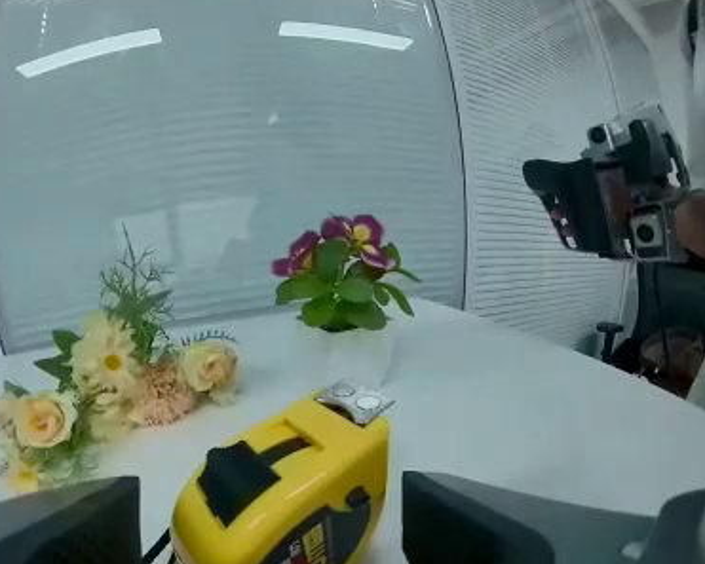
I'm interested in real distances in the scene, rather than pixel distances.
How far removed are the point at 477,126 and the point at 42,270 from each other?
1029 millimetres

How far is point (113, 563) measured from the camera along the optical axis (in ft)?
0.13

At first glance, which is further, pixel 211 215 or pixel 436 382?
pixel 211 215

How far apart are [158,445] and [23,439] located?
0.10 metres

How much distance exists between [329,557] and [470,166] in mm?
795

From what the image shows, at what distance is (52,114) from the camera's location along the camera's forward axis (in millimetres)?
338

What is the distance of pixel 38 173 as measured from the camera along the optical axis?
0.34m

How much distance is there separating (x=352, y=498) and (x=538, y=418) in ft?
0.70

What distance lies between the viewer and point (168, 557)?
0.08 meters

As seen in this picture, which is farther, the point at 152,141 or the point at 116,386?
the point at 152,141

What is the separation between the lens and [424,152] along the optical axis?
0.66m

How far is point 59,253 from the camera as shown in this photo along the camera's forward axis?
14.59 inches

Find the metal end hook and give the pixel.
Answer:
(356, 407)

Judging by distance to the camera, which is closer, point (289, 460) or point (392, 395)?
point (289, 460)

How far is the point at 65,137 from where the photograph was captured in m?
0.36

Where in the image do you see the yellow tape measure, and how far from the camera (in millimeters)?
[287, 507], 56 millimeters

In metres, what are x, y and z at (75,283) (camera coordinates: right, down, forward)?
(-0.514, -0.022, 0.388)

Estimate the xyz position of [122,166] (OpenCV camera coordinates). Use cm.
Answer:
(-40.0, -23.6, 41.4)

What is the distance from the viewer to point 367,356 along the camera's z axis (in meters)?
0.23
